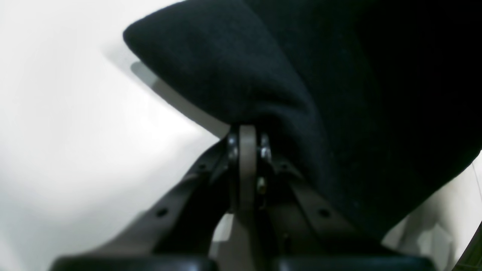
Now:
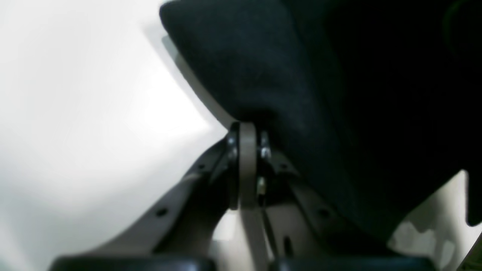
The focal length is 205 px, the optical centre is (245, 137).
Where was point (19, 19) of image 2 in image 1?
out of view
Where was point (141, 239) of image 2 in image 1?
on the gripper
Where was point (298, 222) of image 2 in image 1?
on the gripper
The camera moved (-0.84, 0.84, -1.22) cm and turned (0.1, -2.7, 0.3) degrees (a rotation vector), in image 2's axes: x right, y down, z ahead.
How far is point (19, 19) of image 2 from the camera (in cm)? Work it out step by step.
Match in image 1: out of view, so can't triangulate
Estimated depth ~ 9.4 cm
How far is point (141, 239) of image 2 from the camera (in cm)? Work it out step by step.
Match in image 1: it moves with the camera, so can't triangulate
Estimated depth ~ 5.2 cm
